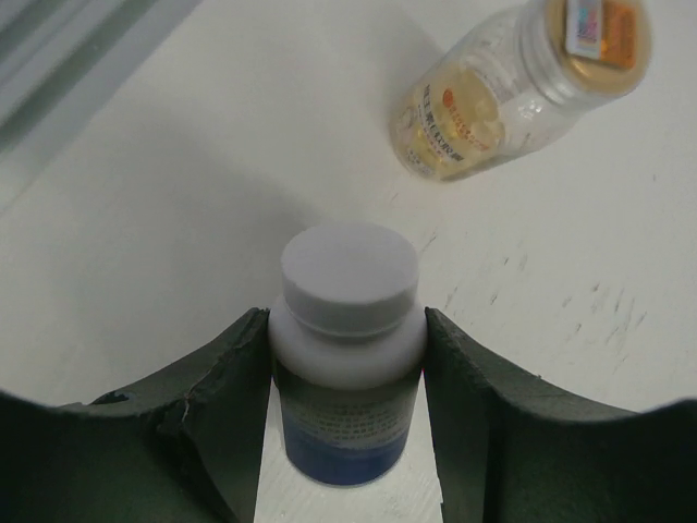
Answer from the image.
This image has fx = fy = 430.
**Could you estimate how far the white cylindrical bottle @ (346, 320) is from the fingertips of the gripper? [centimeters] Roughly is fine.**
5

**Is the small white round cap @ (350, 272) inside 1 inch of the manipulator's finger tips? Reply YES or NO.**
NO

